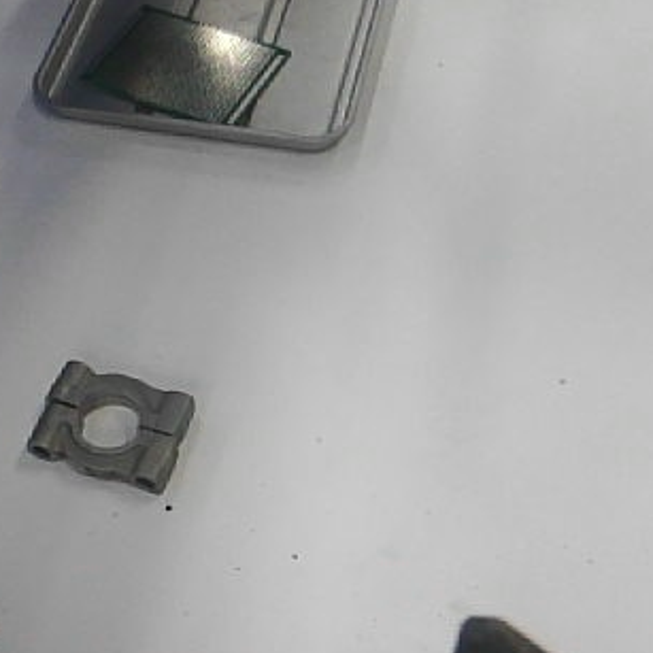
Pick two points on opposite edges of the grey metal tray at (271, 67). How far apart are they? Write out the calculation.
Actual span ~ 15.2 cm
Opposite edges: (41, 69), (373, 69)
Span in the image = 373 - 41 = 332 px
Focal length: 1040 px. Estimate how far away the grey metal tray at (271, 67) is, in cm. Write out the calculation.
Distance from the camera = focal length * actual span / span in the image = 1040 * 15.2 / 332 = 47.6 cm
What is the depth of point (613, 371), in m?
0.389
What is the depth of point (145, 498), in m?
0.372
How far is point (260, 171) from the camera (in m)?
0.453
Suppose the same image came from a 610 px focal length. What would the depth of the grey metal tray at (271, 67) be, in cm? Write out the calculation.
Distance from the camera = focal length * actual span / span in the image = 610 * 15.2 / 332 = 27.9 cm
